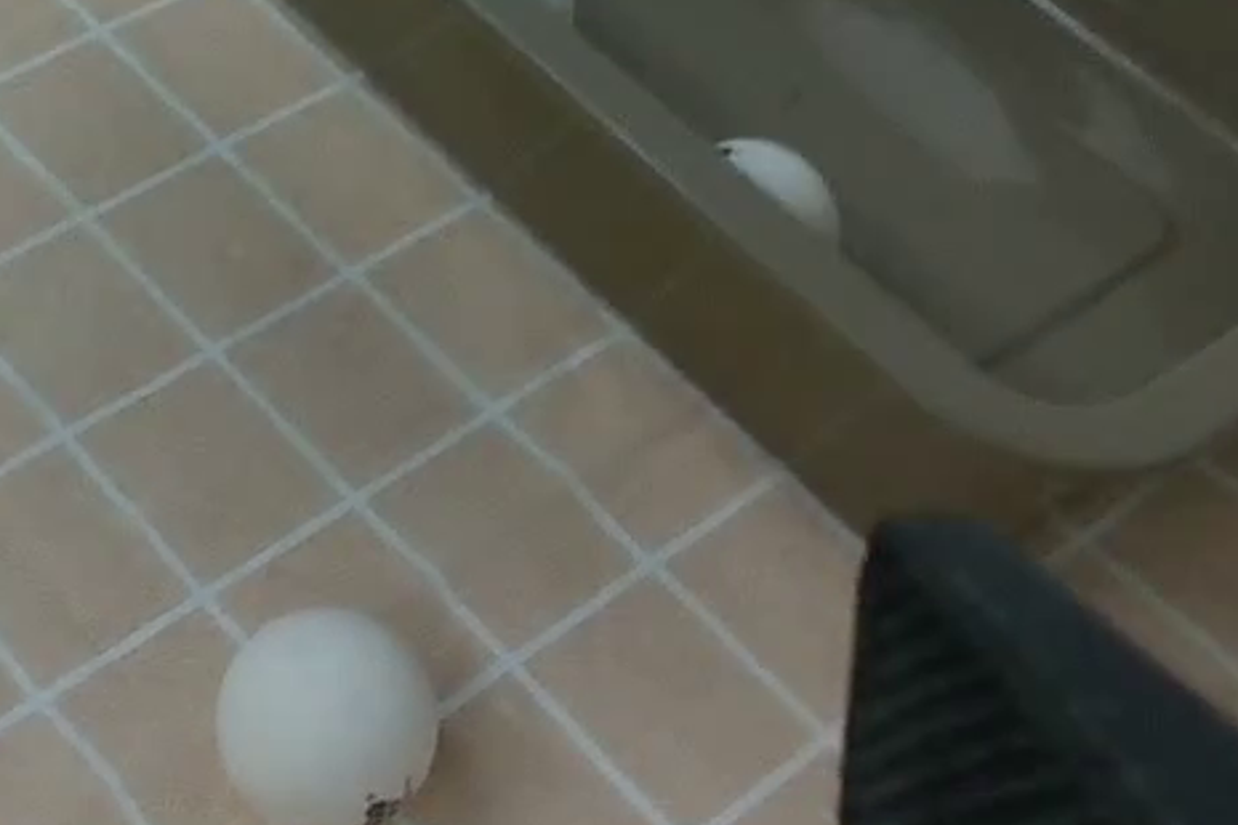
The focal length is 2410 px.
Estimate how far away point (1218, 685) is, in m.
0.480
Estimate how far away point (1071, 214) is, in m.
0.567
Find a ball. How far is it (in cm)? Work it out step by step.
Position in the image: (326, 703)
Endpoints: (216, 723), (435, 723)
Apparent size = 435 − 216 = 219 px
Real size ≈ 3.9 cm
Distance from the camera = focal length × real size ÷ apparent size = 2410 × 3.9 ÷ 219 = 42.9 cm
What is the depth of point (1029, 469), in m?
0.409
